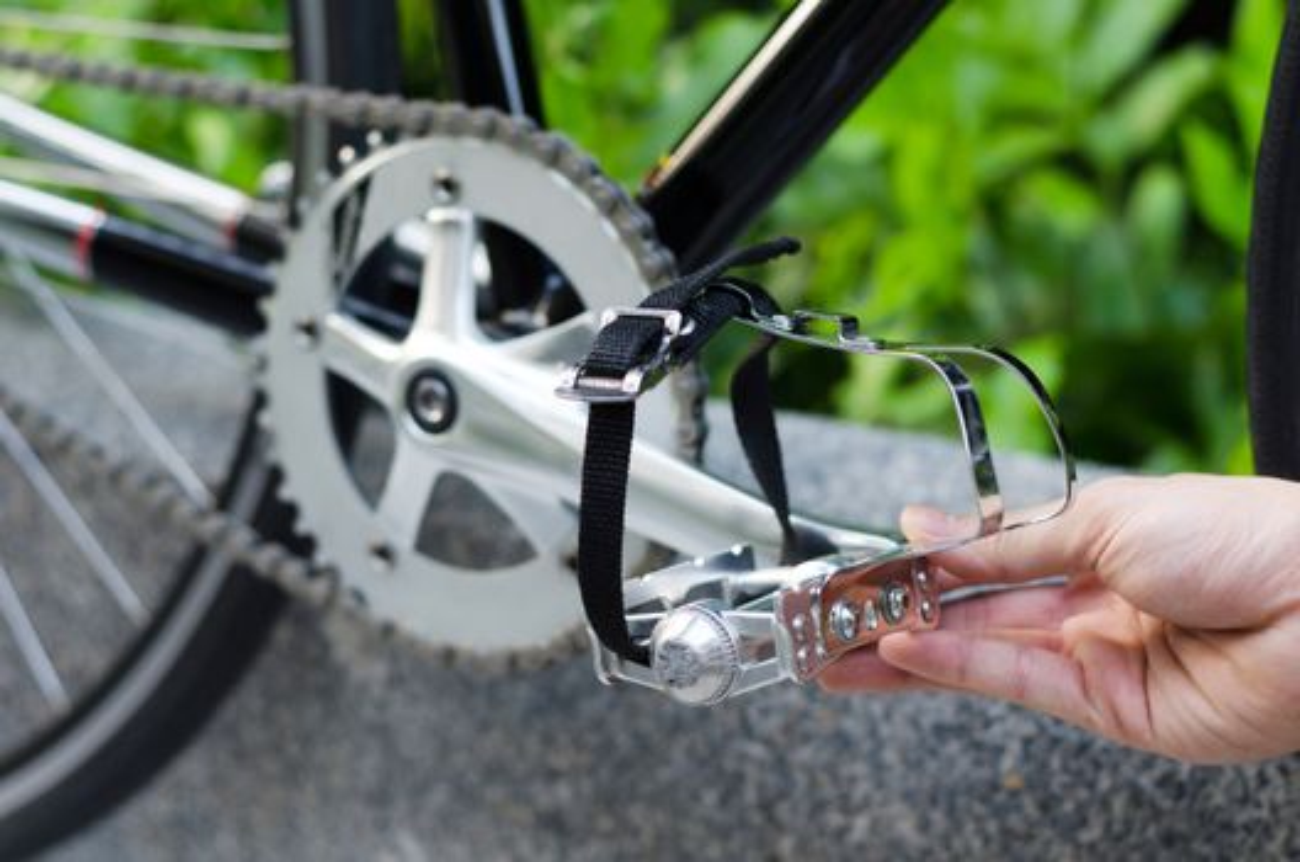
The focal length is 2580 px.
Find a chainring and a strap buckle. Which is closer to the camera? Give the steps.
Chainring: pixel (419, 314), depth ≈ 79.4 cm
Strap buckle: pixel (633, 375), depth ≈ 64.8 cm
Comparison: 64.8 < 79.4
Answer: strap buckle
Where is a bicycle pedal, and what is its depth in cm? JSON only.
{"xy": [764, 619], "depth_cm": 67.2}
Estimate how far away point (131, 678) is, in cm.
99.1
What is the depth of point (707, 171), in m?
0.772
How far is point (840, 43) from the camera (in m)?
0.741
